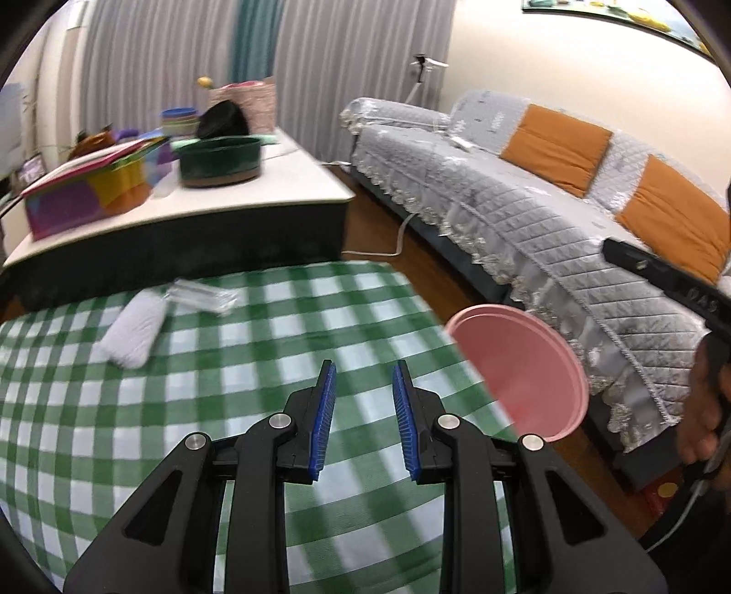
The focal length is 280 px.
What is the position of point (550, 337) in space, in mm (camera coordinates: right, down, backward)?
(319, 68, -406)

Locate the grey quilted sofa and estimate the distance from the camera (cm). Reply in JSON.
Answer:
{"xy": [503, 214], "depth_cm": 70.2}

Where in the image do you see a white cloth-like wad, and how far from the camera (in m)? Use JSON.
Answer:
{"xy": [133, 329], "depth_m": 0.213}

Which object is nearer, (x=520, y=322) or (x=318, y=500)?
(x=318, y=500)

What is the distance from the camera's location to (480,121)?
4.616ft

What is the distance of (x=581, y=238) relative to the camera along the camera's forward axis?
0.495 meters

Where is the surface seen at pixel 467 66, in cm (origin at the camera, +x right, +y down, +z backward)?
(77.8, -177.1, -149.5)

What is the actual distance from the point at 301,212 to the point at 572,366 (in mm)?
472

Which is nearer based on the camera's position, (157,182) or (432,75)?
(157,182)

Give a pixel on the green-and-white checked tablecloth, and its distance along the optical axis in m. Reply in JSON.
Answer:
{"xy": [219, 366], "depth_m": 0.241}

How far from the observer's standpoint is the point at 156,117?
126.8cm

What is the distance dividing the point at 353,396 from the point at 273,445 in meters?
0.183

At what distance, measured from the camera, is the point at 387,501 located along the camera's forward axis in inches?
6.69

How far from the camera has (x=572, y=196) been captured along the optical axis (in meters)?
0.850

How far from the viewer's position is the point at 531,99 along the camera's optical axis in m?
1.125

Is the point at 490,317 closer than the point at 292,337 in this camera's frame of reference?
No

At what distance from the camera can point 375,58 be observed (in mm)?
1601

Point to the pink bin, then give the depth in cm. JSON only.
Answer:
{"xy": [526, 366], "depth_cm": 44.6}

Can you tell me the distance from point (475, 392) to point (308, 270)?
10.17 inches

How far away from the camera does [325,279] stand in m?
0.367

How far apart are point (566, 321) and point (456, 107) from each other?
1724mm

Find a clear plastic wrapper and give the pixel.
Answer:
(201, 294)
